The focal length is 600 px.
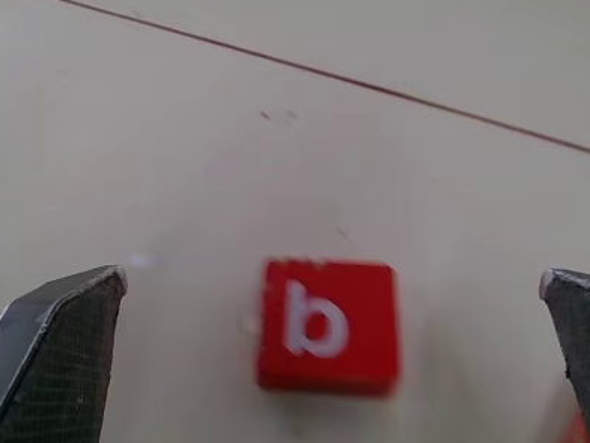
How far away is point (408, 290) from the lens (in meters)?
0.14

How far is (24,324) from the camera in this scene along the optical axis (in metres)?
0.07

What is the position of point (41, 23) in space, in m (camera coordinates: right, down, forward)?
(-0.087, -0.068, 0.199)

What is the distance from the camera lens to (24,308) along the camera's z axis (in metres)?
0.07

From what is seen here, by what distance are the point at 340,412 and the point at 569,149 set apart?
107 mm

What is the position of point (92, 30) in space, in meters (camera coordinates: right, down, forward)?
(-0.068, -0.064, 0.197)

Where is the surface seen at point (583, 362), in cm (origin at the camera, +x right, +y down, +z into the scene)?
(4.3, 2.1, 9.2)

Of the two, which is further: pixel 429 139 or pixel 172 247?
pixel 429 139

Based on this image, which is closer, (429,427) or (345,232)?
(429,427)

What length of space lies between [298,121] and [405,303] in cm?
6.8

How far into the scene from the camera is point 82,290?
3.20 inches

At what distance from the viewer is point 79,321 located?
0.08m

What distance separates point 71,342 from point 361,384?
6.1 cm

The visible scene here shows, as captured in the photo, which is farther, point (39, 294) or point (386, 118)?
point (386, 118)

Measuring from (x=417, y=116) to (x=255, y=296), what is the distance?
8.2 cm

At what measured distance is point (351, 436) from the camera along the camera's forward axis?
11.4 centimetres

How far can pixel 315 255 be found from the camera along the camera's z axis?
140 millimetres

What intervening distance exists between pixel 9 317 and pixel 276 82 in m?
0.13

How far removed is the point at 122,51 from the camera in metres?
0.19

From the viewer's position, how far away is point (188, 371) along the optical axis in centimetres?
11.6

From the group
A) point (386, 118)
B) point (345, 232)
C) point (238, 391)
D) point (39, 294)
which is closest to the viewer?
point (39, 294)

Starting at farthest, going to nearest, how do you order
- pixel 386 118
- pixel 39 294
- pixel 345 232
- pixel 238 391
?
1. pixel 386 118
2. pixel 345 232
3. pixel 238 391
4. pixel 39 294
